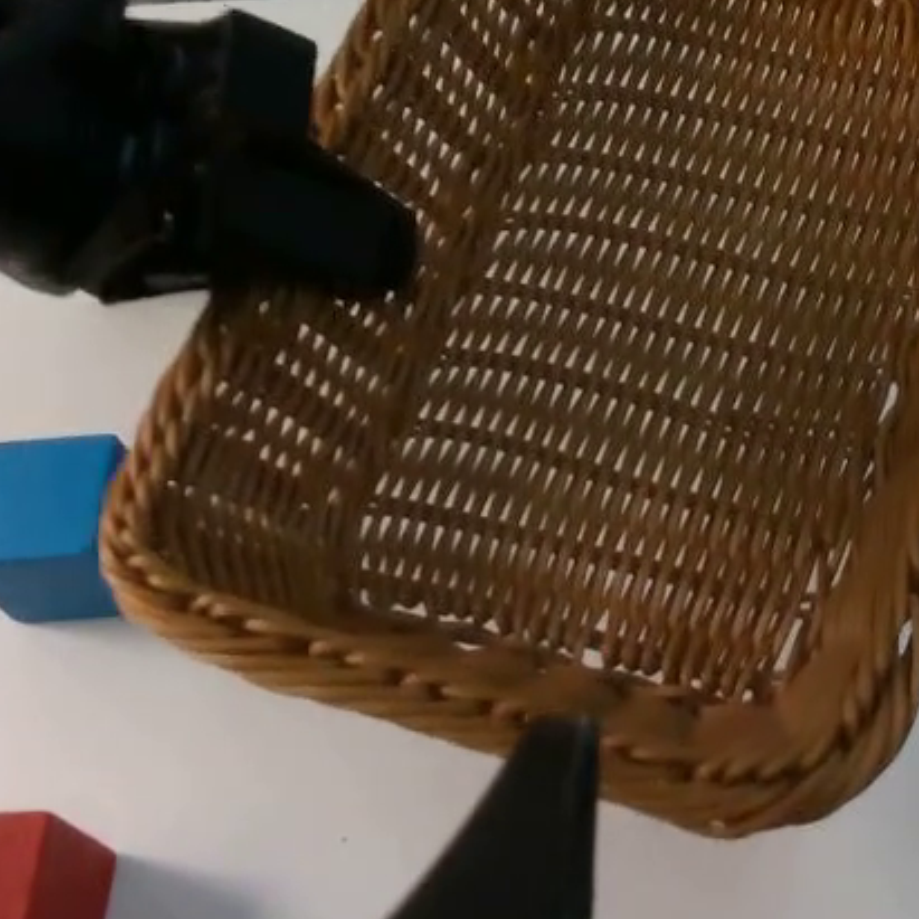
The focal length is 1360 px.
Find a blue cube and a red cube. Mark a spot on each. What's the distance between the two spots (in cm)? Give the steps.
Blue cube: at (41, 524), depth: about 47.8 cm
Red cube: at (19, 879), depth: about 41.3 cm
Offset in the image plane: about 10.6 cm
Depth offset = 47.8 - 41.3 = 6.5 cm
Straight-line distance = sqrt(offset in the image plane^2 + depth offset^2) = sqrt(10.6^2 + 6.5^2) = 12.4 cm
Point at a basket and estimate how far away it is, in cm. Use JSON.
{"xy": [676, 385], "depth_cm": 39.5}
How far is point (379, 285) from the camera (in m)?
0.359
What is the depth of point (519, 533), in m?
0.375
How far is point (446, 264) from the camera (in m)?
0.413
